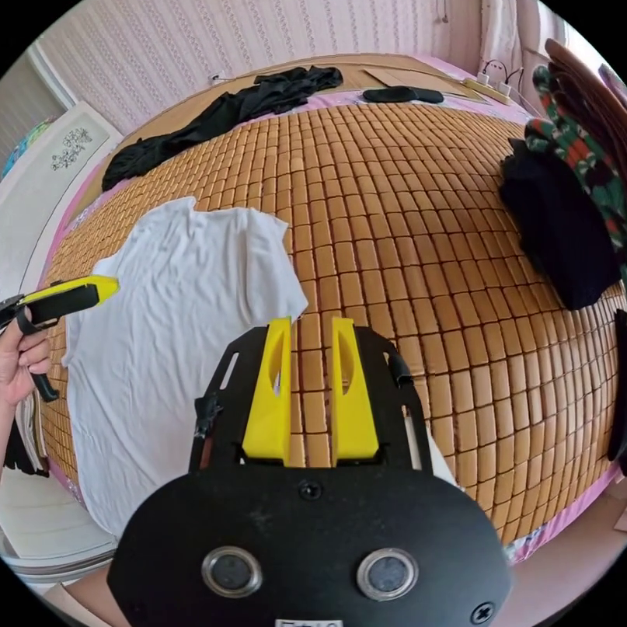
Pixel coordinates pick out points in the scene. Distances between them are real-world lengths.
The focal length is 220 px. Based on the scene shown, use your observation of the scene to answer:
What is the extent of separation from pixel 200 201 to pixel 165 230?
0.083 m

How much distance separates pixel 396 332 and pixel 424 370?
47mm

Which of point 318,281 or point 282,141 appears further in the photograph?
point 282,141

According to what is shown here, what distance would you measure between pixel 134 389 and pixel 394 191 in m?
0.472

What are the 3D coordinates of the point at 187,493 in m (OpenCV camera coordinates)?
(-0.032, 0.046, 0.038)

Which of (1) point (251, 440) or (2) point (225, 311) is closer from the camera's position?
(1) point (251, 440)

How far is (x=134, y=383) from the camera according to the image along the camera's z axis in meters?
0.243

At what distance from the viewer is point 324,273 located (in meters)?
0.247

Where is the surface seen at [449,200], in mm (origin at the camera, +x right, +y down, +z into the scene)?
(195, -163, 254)

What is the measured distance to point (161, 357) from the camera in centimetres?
24.7

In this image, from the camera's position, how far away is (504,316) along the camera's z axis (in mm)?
191

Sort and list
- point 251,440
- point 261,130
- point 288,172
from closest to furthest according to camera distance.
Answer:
1. point 251,440
2. point 288,172
3. point 261,130

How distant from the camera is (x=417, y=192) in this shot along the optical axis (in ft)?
0.878

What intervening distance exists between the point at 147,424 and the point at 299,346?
0.784ft

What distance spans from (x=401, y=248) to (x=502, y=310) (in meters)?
0.142

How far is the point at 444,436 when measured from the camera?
167mm

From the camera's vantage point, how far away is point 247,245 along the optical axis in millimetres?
265

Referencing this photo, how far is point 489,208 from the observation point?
0.242 m

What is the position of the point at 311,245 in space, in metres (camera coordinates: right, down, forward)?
(-0.002, -0.085, 0.265)

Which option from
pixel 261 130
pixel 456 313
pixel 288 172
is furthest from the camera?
pixel 261 130

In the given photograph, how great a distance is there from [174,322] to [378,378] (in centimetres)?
28.4

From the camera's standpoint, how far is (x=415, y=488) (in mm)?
41

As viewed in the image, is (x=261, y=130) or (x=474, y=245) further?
(x=261, y=130)
